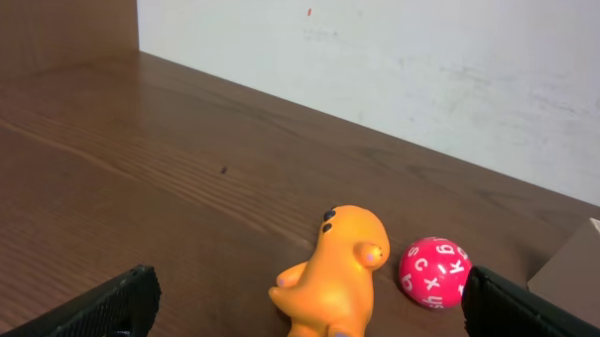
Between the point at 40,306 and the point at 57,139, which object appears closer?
the point at 40,306

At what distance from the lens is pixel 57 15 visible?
51.2 centimetres

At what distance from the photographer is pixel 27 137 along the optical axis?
1.270 ft

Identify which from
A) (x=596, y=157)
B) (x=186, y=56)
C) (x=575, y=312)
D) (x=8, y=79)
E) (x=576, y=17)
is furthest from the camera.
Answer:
(x=186, y=56)

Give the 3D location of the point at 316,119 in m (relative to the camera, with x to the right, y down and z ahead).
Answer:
(0.031, -0.090, 0.596)

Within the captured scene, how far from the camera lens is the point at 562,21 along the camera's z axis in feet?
1.459

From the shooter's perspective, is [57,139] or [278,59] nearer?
[57,139]

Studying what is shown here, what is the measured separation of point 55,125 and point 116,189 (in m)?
0.159

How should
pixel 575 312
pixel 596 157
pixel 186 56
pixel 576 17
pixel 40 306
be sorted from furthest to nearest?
pixel 186 56 > pixel 596 157 > pixel 576 17 > pixel 575 312 > pixel 40 306

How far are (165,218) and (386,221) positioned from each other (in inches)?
9.94

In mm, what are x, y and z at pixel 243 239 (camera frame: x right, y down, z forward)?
(-57, 71, 326)

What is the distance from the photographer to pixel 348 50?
557 mm

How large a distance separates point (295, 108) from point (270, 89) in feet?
0.230

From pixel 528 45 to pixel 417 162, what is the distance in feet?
0.773

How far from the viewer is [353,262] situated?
0.245 metres

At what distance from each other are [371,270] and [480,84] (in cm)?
41.7

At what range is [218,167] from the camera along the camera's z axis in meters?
0.417

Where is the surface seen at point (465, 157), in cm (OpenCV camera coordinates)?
(30.3, -2.1, 58.1)

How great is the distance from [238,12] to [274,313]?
52.5 centimetres

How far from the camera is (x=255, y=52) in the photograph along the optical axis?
0.612 m

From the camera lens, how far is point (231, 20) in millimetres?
598

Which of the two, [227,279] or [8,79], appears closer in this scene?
[227,279]

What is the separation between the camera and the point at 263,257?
312 mm
